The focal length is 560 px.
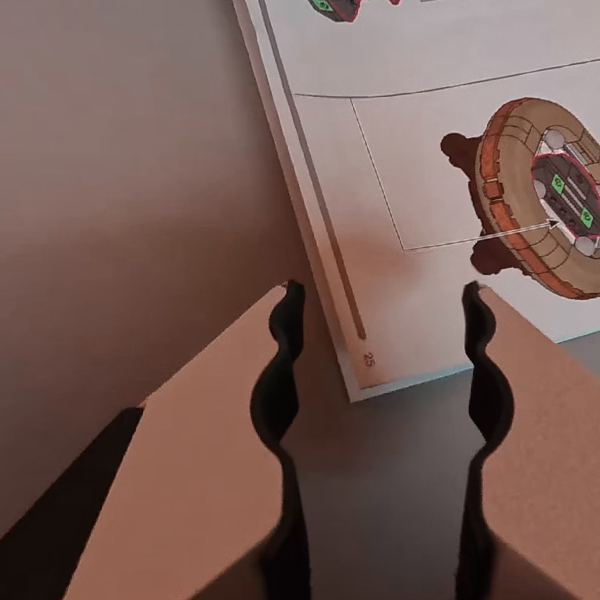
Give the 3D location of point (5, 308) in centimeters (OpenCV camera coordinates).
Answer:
(-8.0, 0.4, 17.5)

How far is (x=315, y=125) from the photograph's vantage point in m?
0.191

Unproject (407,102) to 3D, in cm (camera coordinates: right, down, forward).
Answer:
(3.9, -6.7, 19.3)

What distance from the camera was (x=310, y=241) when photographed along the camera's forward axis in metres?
0.180

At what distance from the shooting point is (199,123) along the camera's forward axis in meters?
0.192

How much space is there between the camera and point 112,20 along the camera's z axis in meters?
0.202

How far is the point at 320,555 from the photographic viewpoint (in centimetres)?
15.3

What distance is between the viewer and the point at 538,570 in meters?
0.061

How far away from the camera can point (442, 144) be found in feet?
0.619

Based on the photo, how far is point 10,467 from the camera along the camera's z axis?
0.163 metres

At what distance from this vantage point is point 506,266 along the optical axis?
17.6cm
